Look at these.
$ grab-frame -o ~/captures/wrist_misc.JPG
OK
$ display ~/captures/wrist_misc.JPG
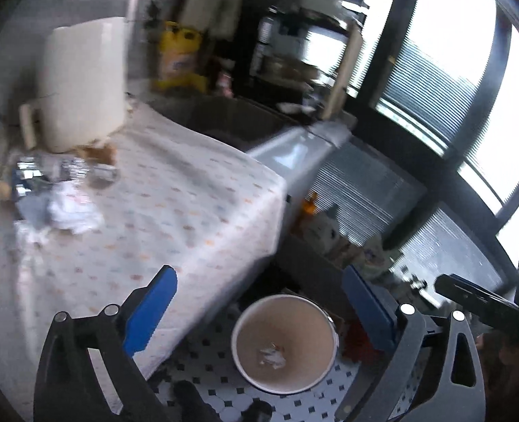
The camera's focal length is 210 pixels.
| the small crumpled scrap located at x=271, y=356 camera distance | 20.1 in |
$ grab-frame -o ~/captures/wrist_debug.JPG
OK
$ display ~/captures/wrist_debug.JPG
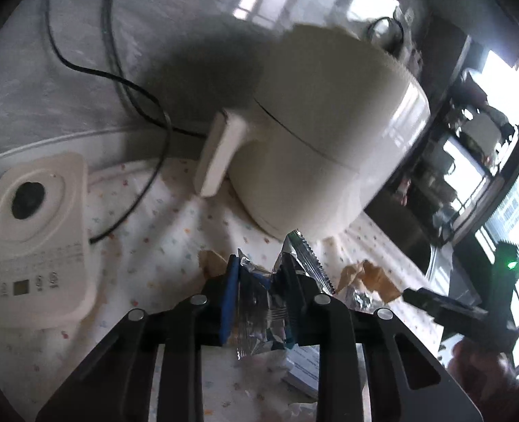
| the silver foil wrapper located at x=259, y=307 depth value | 4.1 in |
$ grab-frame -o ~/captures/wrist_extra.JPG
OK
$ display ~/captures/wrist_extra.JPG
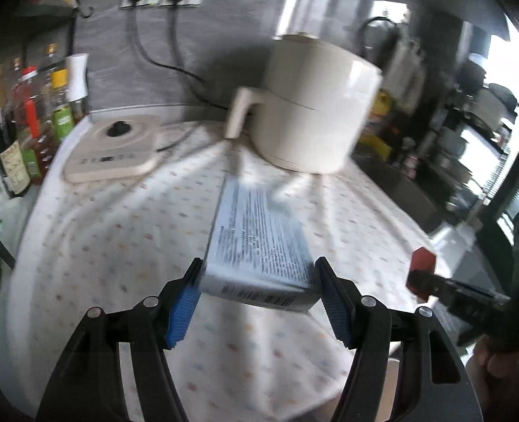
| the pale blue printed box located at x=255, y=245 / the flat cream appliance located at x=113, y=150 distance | 13.1 in |
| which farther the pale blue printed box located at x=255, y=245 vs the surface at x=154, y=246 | the surface at x=154, y=246 |
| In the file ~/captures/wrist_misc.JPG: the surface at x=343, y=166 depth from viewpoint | 31.6 in |
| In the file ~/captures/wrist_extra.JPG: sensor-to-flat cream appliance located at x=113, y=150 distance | 11.3 in |
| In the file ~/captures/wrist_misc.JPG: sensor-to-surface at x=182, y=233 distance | 9.4 in |
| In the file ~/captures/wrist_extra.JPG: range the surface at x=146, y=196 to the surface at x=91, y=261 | 4.9 in |
